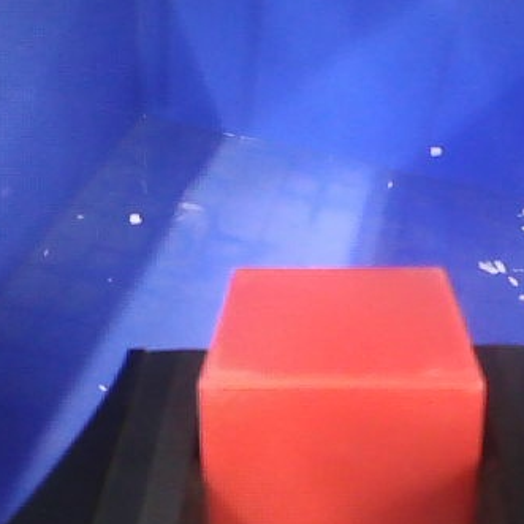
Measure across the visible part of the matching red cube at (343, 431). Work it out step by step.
True span ~ 3.3 cm
Endpoints: (200, 431), (482, 431)
Apparent span = 482 - 200 = 282 px
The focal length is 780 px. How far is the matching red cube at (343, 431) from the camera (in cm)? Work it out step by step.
Depth = focal length * true span / apparent span = 780 * 3.3 / 282 = 9.1 cm
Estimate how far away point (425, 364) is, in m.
0.095
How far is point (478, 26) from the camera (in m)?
0.527
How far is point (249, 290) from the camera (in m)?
0.112
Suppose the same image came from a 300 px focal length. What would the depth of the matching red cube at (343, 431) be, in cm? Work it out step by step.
Depth = focal length * true span / apparent span = 300 * 3.3 / 282 = 3.5 cm
